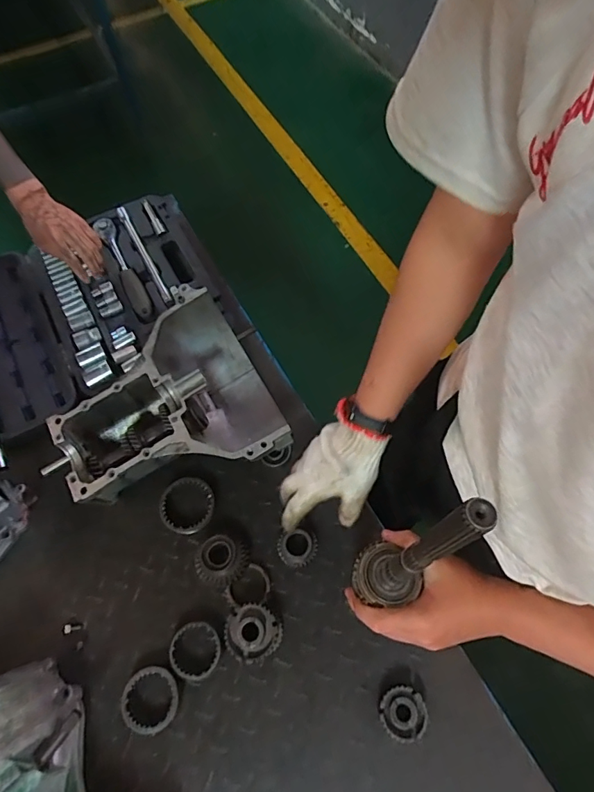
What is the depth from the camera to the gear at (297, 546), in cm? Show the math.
Opposite edges: (297, 528), (297, 568)
Physical size parallel to the image plane: about 5.8 cm
Apparent size = 568 - 528 = 40 px
Focal length: about 450 px
Depth = focal length * physical size / apparent size = 450 * 5.8 / 40 = 65.2 cm
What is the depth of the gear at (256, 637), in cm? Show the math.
Opposite edges: (251, 603), (251, 664)
Physical size parallel to the image plane: about 8.1 cm
Apparent size = 664 - 603 = 61 px
Depth = focal length * physical size / apparent size = 450 * 8.1 / 61 = 59.8 cm
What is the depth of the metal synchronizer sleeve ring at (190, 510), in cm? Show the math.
Opposite edges: (187, 477), (187, 535)
Physical size parallel to the image plane: about 8.9 cm
Apparent size = 535 - 477 = 58 px
Depth = focal length * physical size / apparent size = 450 * 8.9 / 58 = 69.1 cm
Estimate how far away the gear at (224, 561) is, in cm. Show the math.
Opposite edges: (194, 561), (249, 561)
Physical size parallel to the image plane: about 7.7 cm
Apparent size = 249 - 194 = 55 px
Depth = focal length * physical size / apparent size = 450 * 7.7 / 55 = 63.0 cm
